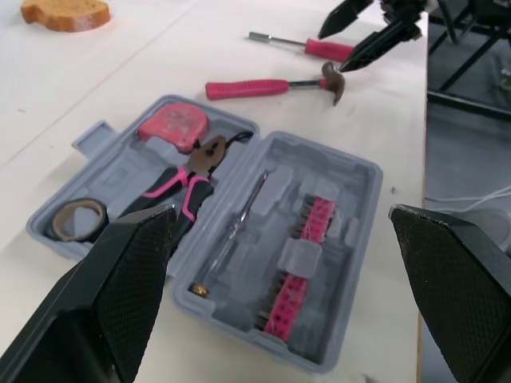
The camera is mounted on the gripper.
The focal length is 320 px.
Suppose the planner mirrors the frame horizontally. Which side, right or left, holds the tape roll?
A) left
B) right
B)
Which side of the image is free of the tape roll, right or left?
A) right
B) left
A)
